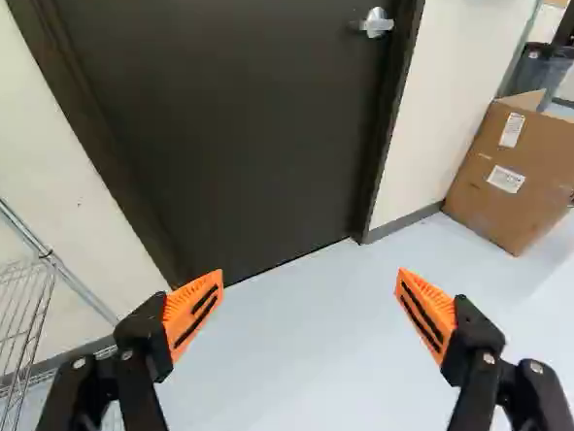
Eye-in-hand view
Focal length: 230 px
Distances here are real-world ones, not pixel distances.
Question: How far apart, point to point, are pixel x=353, y=240 and pixel x=396, y=151? Round it.
Answer: 52 centimetres

Question: Is it the case that pixel x=176, y=170 is closer to the camera than pixel x=353, y=240? (Y/N)
Answer: Y

Question: Please give distance of pixel x=198, y=201 from pixel x=239, y=163. Round it.
Answer: 19 centimetres

Question: For pixel x=239, y=163 and pixel x=396, y=151, whose distance to the camera is larger?
Answer: Pixel x=396, y=151

Question: How far does pixel x=198, y=201 lie from the point of view of this shot? Round it.
Answer: 81 centimetres

Question: How far does pixel x=444, y=218 lie from the point of view of this shot? Round it.
Answer: 141 centimetres

